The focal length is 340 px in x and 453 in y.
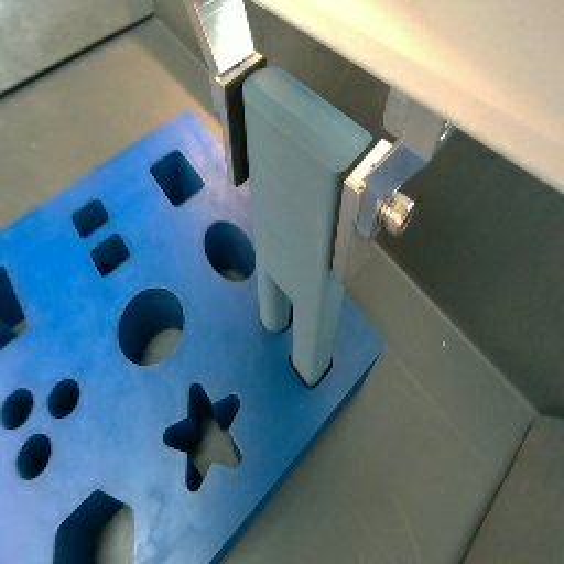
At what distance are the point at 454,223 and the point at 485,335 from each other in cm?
7.4

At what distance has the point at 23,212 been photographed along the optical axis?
12.57 inches

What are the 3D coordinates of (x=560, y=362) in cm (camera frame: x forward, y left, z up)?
(23.8, -19.9, -4.2)

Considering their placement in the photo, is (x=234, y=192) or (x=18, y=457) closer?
(x=18, y=457)

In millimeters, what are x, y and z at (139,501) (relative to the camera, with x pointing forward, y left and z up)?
(186, 74, -90)

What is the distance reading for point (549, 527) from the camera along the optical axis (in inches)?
8.24

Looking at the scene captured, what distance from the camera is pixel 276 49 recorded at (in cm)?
32.5

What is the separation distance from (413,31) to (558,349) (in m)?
0.244

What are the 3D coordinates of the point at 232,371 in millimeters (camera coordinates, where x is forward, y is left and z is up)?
(217, 27, -42)

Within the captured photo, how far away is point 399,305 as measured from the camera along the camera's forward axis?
0.297 m

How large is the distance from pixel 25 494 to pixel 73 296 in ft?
0.306

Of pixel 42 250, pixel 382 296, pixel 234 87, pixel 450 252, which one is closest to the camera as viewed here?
pixel 234 87

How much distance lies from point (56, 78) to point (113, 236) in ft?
0.814

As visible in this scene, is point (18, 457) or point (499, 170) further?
point (499, 170)

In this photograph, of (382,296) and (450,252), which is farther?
(382,296)

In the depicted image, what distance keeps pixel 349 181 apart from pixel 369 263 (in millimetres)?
216

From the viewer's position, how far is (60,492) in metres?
0.186

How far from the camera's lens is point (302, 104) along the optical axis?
0.390 feet

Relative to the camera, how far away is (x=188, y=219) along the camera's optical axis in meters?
0.264

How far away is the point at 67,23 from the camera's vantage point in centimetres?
40.2

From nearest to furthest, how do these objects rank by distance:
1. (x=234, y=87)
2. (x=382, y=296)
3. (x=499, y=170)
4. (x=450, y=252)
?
(x=234, y=87)
(x=499, y=170)
(x=450, y=252)
(x=382, y=296)

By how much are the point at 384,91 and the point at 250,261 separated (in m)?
0.142

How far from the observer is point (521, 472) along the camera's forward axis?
9.52 inches
